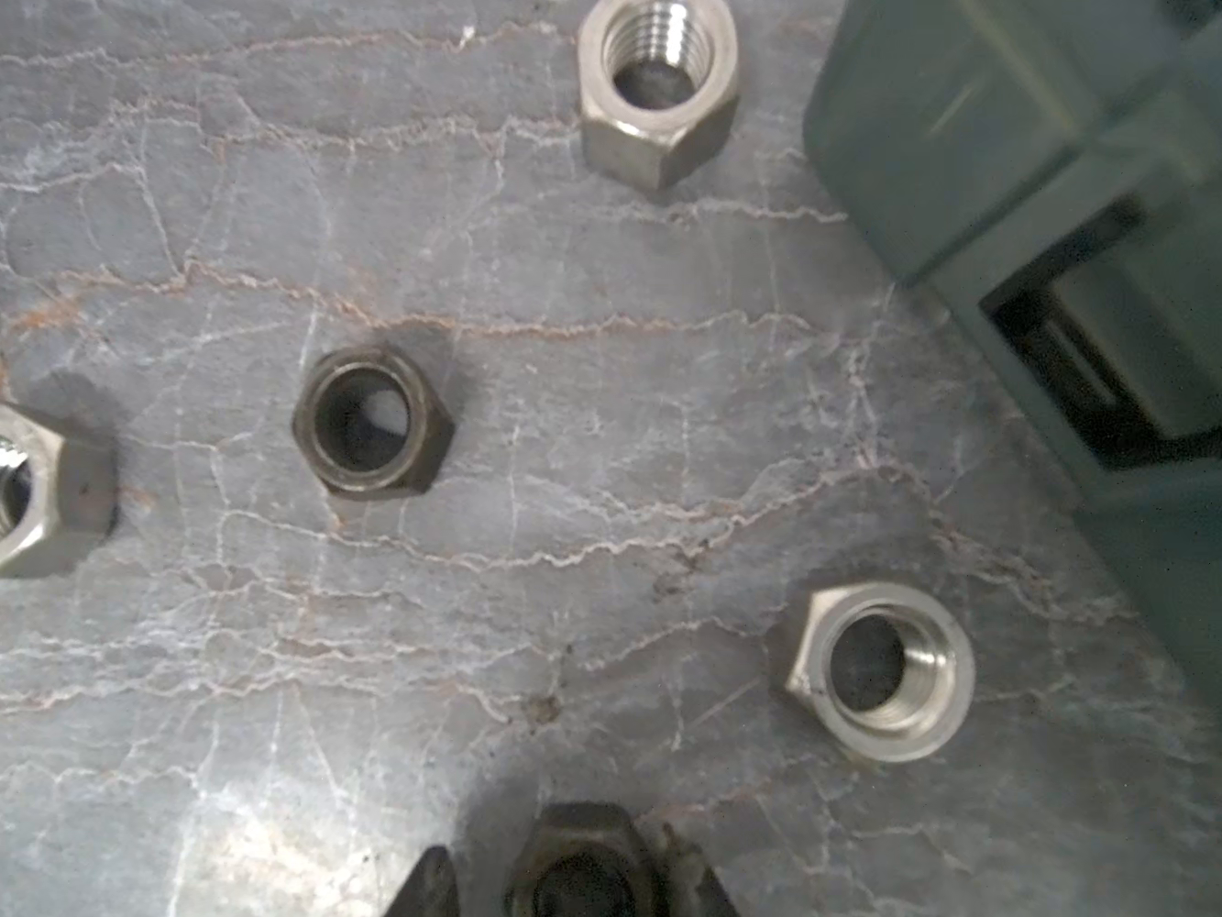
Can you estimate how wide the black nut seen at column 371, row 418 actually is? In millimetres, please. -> 21mm
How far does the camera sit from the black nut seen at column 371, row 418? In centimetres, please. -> 10.3cm
